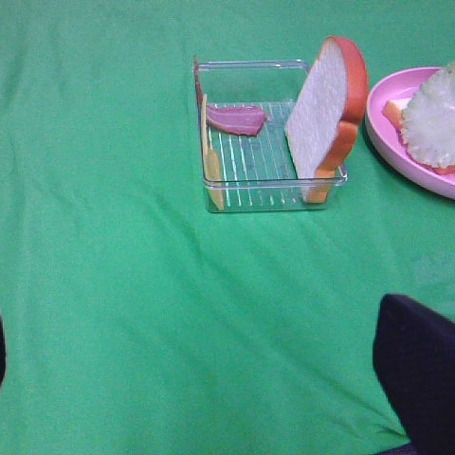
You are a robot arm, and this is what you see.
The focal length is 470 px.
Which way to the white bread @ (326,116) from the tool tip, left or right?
right
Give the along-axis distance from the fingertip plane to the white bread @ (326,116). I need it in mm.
about 318 mm
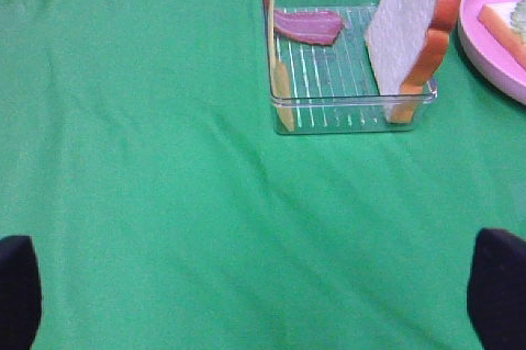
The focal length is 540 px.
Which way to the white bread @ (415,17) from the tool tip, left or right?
right
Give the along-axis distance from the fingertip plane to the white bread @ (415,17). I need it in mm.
about 315 mm
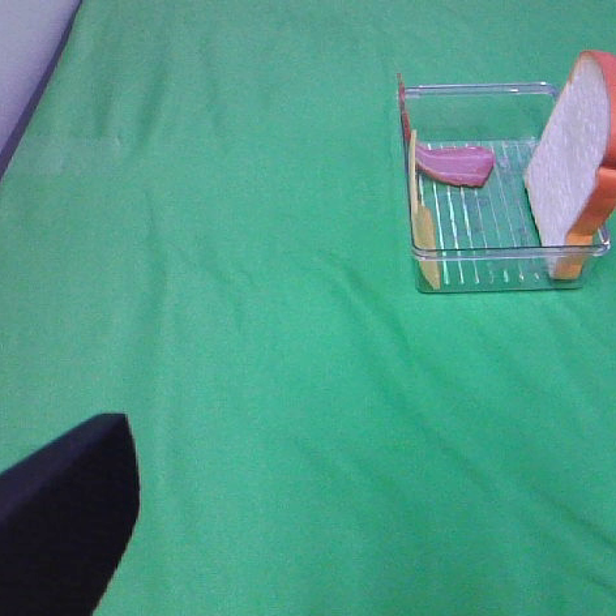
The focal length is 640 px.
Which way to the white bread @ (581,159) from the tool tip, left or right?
right
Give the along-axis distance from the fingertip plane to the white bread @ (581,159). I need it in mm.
about 318 mm
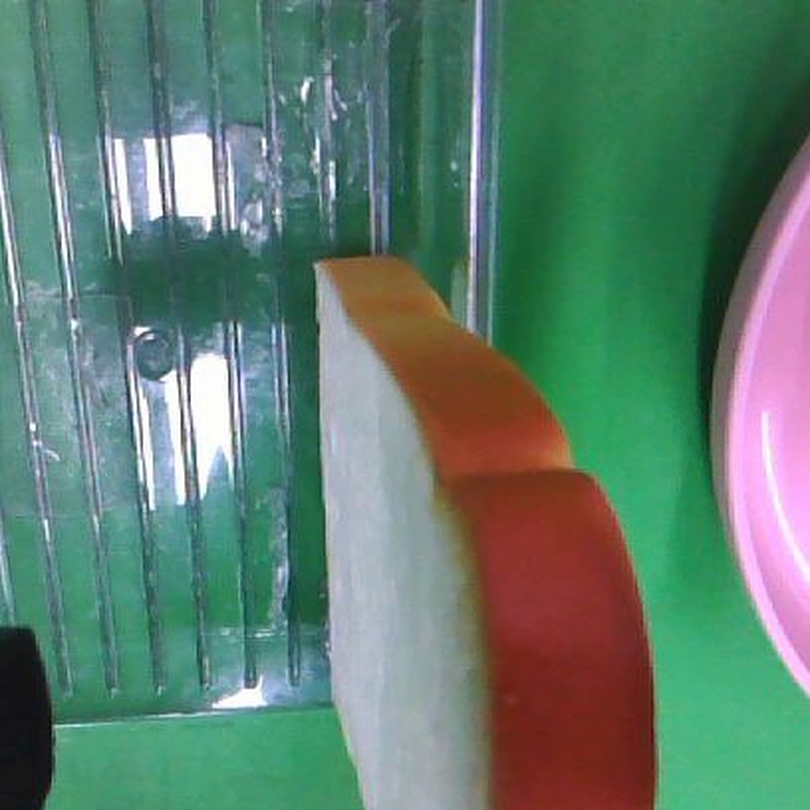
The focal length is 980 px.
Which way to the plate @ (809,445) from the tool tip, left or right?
right
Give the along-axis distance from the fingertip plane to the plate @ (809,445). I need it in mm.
about 115 mm
